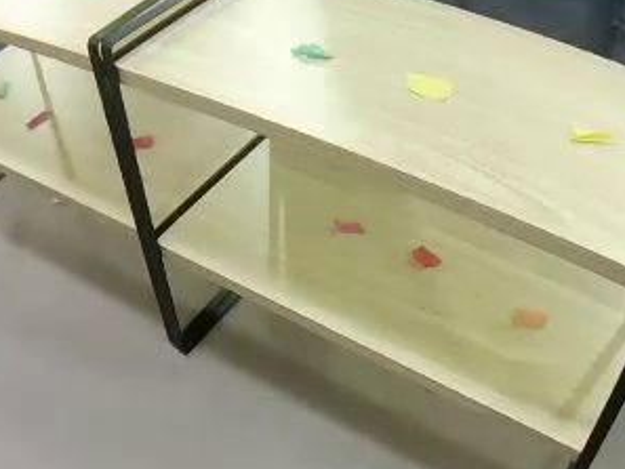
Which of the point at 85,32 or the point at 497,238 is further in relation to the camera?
the point at 497,238

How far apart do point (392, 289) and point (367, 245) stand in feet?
0.17

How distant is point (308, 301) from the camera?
0.60m

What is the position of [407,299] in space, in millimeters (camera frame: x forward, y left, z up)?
(599, -75, -51)

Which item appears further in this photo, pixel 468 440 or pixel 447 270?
pixel 468 440

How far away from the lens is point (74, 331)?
31.20 inches

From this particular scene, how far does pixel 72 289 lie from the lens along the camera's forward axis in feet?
2.74

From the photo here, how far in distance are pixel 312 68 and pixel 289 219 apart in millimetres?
186

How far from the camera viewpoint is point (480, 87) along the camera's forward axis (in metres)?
0.50

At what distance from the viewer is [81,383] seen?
744 millimetres

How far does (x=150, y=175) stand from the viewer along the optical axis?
0.72 metres

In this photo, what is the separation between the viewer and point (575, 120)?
0.47m

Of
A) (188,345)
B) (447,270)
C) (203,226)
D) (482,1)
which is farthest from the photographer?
(482,1)

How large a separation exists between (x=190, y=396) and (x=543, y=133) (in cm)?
43.8

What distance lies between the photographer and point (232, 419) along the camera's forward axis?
710 millimetres

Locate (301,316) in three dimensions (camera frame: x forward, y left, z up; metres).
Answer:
(0.594, 0.008, -0.064)

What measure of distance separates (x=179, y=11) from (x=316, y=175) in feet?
0.70
